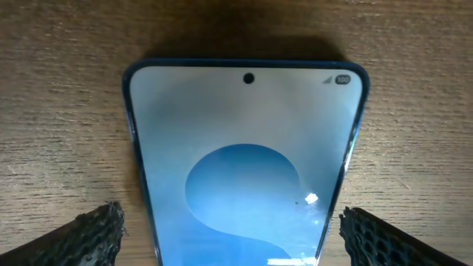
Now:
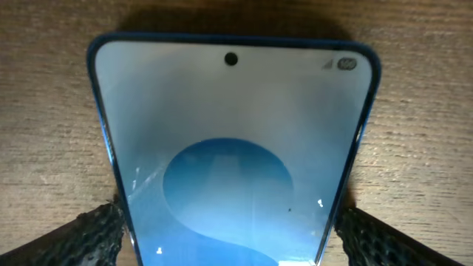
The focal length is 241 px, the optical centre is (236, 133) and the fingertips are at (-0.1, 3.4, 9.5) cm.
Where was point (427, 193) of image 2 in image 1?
[377, 163]
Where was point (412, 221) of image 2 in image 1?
[367, 190]
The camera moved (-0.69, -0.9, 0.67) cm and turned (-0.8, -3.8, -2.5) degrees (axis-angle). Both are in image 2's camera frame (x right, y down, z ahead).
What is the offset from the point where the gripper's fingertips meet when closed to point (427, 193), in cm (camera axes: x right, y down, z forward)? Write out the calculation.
In image 1: (377, 163)
Lens distortion: small
Without the rotation = (377, 163) rotated by (0.8, 3.8, 2.5) degrees = (398, 168)
Parallax in x = 398 - 427 = -29 px
Pixels from centre = 398 - 236 = 162 px
Depth = (focal length * move right - pixels from centre * move ahead) / parallax = (241 * (-0.69) - 162 * 0.67) / (-29) = (-166.29 - 108.54) / (-29) = -274.83 / (-29) = 9.5 cm
Right of the camera = (x - centre x) * depth / focal length = (427 - 236) * 9.5 / 241 = 7.5 cm
Down from the camera = (y - centre y) * depth / focal length = (193 - 133) * 9.5 / 241 = 2.4 cm
From the fingertips = (right, down, depth) - fingertips = (7.5, 2.4, 9.5) - (-0.1, 3.4, 9.5) = (7.6, -1.0, 0.0) cm
If I closed now, would that point be between the fingertips? no
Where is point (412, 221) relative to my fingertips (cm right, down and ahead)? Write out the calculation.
In image 1: (367, 190)
Lens distortion: small
Without the rotation = (367, 190) rotated by (0.8, 3.8, 2.5) degrees = (385, 195)
Parallax in x = 385 - 412 = -27 px
Pixels from centre = 385 - 236 = 149 px
Depth = (focal length * move right - pixels from centre * move ahead) / parallax = (241 * (-0.69) - 149 * 0.67) / (-27) = (-166.29 - 99.83) / (-27) = -266.12 / (-27) = 9.9 cm
Right of the camera = (x - centre x) * depth / focal length = (412 - 236) * 9.9 / 241 = 7.2 cm
Down from the camera = (y - centre y) * depth / focal length = (221 - 133) * 9.9 / 241 = 3.6 cm
From the fingertips = (right, down, depth) - fingertips = (7.2, 3.6, 9.9) - (-0.1, 3.4, 9.5) = (7.3, 0.2, 0.4) cm
If I closed now, would that point be between the fingertips? no
